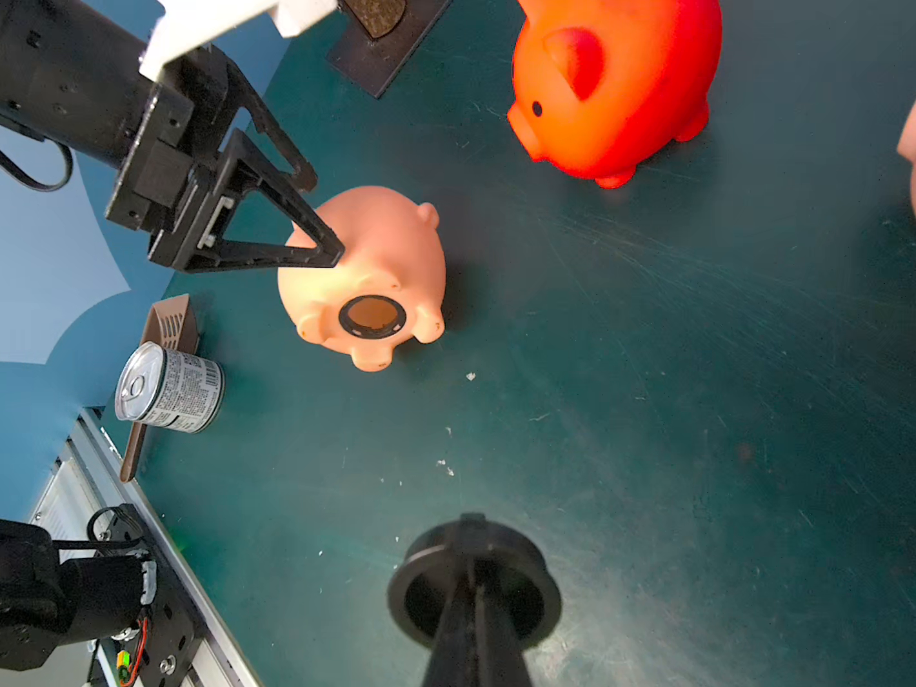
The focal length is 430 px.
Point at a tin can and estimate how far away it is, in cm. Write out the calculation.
Pixel: (169, 388)
Edges: (121, 375), (218, 406)
Size in the image = sqrt((218 - 121)**2 + (406 - 375)**2) = 102 px
Physical size ~ 10.0 cm
Distance = focal length * physical size / size in the image = 430 * 10.0 / 102 = 42.2 cm
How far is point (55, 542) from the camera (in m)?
0.396
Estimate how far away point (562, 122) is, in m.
0.248
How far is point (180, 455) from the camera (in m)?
0.462
